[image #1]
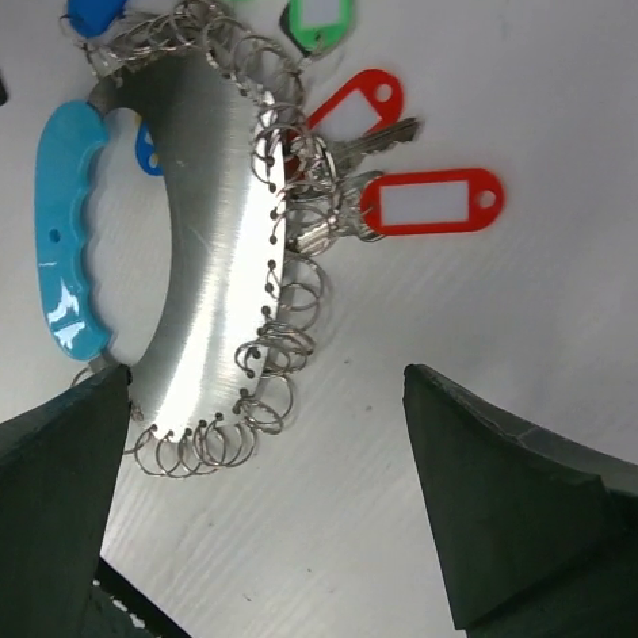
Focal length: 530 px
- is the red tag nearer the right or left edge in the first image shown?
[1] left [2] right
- 2
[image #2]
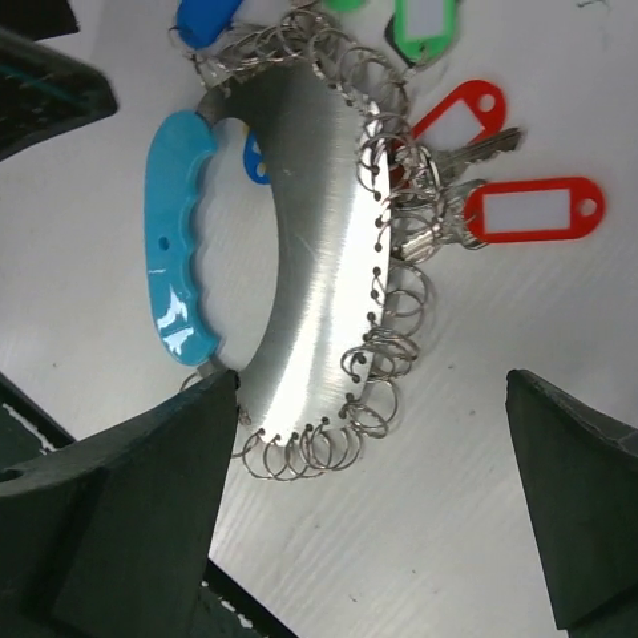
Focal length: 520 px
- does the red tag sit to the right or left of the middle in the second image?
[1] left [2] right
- 2
